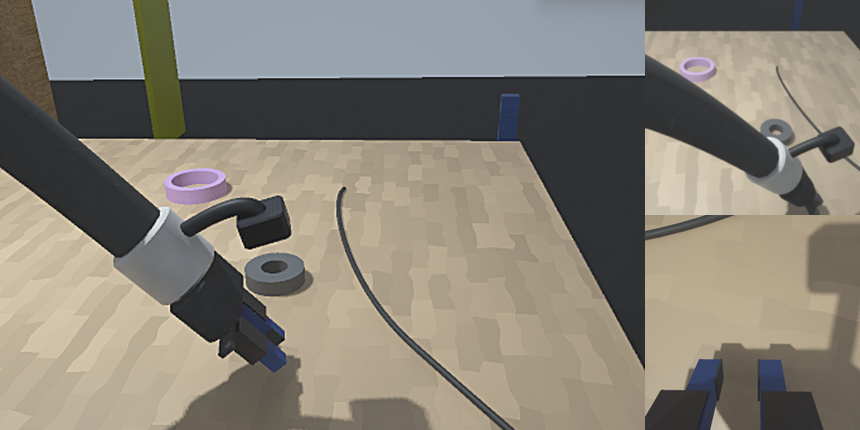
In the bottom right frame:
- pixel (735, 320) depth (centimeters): 15.2
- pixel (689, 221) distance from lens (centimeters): 16.7
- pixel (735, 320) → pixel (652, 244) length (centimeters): 9.9
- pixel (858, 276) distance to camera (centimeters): 15.7
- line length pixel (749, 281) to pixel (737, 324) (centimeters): 3.6
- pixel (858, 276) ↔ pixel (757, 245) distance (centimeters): 8.5
